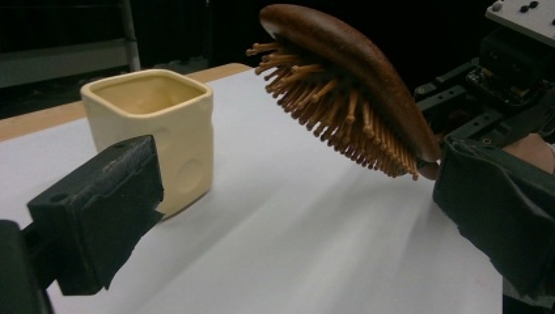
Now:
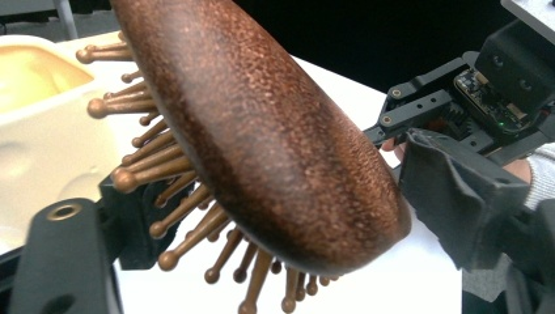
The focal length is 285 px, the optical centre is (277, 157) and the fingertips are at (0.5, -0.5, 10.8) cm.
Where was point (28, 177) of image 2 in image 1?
[168, 152]
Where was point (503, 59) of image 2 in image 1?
[496, 53]
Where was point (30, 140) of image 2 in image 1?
[171, 127]
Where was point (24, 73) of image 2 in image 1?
[153, 94]
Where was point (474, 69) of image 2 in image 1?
[480, 67]
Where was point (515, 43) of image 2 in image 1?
[502, 41]
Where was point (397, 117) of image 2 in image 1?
[424, 105]
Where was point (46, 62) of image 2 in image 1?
[168, 86]
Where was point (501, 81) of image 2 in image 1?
[500, 69]
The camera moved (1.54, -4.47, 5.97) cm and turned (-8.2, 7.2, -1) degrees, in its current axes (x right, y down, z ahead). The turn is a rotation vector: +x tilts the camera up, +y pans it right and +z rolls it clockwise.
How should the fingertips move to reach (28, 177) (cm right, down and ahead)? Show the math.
Match in image 1: (168, 152)
Lens distortion: small
Corrected for the turn = (168, 152) rotated by (8.2, -7.2, 1) degrees = (123, 107)
Shift in x = 123 - 28 = 95 px
Pixels from centre = 123 - 277 = -154 px
Depth = (focal length * move right - pixels from centre * move ahead) / shift = (285 * 1.54 - (-154) * 5.97) / 95 = (438.9 - (-919.38)) / 95 = 1358.28 / 95 = 14.3 cm
Right of the camera: about -12.7 cm
Down from the camera: about 1.0 cm
From the fingertips = (right, down, depth) - fingertips = (-12.7, 1.0, 14.3) - (0.5, -0.5, 10.8) = (-13.2, 1.5, 3.5) cm
Between the fingers? no
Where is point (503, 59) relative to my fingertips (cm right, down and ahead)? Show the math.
Match in image 1: (496, 53)
Lens distortion: small
Corrected for the turn = (496, 53) rotated by (8.2, -7.2, 1) degrees = (457, 19)
Shift in x = 457 - 503 = -46 px
Pixels from centre = 457 - 277 = 180 px
Depth = (focal length * move right - pixels from centre * move ahead) / shift = (285 * 1.54 - 180 * 5.97) / (-46) = (438.9 - 1074.6) / (-46) = -635.7 / (-46) = 13.8 cm
Right of the camera: about 11.1 cm
Down from the camera: about -4.8 cm
From the fingertips = (right, down, depth) - fingertips = (11.1, -4.8, 13.8) - (0.5, -0.5, 10.8) = (10.6, -4.3, 3.0) cm
Between the fingers? no
